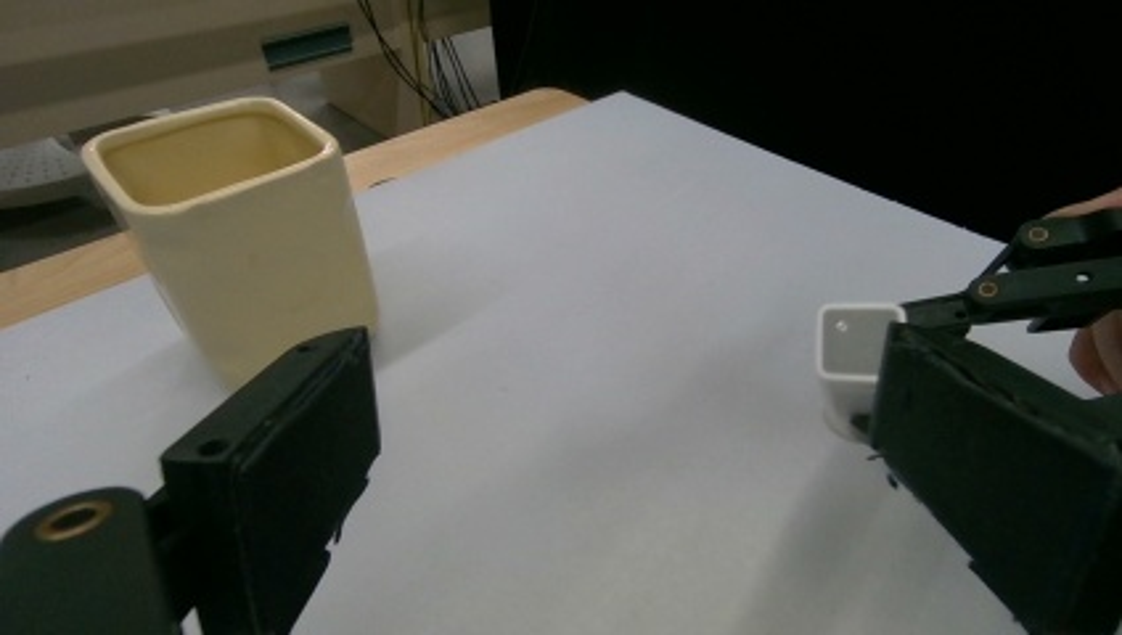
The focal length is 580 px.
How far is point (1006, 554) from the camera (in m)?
0.07
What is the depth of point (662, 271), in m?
0.36
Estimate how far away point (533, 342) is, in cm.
31.0
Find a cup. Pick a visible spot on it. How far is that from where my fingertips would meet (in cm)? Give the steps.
Where the fingertips would meet: pixel (610, 355), depth ≈ 11.4 cm
Cup: pixel (244, 205), depth ≈ 21.4 cm
Ahead = object depth - fingertip depth = 21.4 - 11.4 = 10.0 cm
Right of the fingertips ≈ -12.8 cm
Down from the fingertips ≈ -5.0 cm
Distance = √(ahead² + right² + down²) = √(10.0² + (-12.8)² + (-5.0)²) = 17.0 cm
